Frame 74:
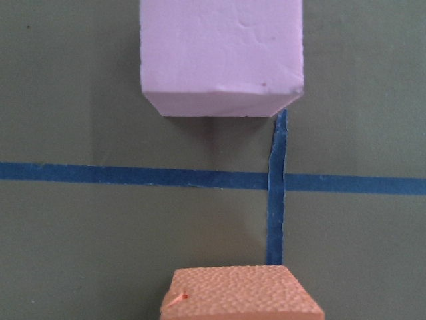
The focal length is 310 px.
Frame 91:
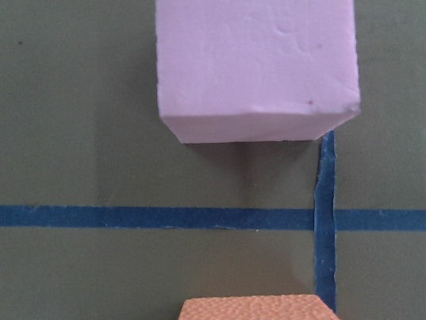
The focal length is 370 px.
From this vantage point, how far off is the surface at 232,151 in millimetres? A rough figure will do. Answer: 172 millimeters.
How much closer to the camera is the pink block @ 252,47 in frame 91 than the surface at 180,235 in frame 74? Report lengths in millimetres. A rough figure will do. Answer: 61 millimeters.
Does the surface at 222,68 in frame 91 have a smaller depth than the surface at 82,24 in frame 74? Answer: Yep.
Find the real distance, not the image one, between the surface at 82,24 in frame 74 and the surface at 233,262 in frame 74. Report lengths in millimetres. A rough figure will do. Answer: 160 millimeters.
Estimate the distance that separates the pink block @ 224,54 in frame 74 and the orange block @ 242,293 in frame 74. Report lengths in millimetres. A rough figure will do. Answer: 97 millimeters.
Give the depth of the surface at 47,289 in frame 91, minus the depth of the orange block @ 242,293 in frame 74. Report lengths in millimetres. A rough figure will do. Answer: 39 millimeters.
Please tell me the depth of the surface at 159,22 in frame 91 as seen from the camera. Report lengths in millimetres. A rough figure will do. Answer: 116 millimeters.
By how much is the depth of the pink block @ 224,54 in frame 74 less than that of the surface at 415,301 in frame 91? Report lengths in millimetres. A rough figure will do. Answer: 46 millimeters.
